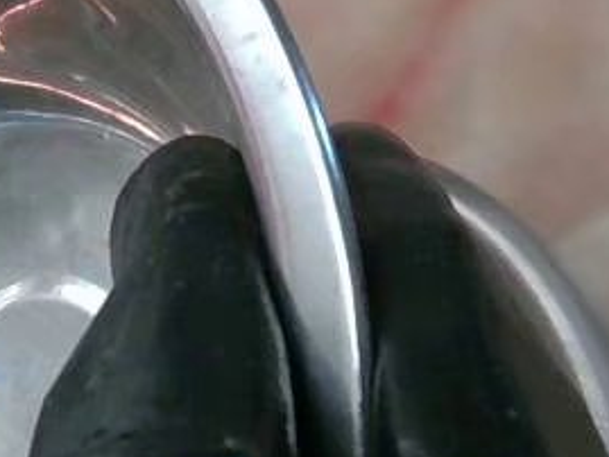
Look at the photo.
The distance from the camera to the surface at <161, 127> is 121 mm.
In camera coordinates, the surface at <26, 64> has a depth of 131 mm.
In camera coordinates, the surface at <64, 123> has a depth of 132 mm.
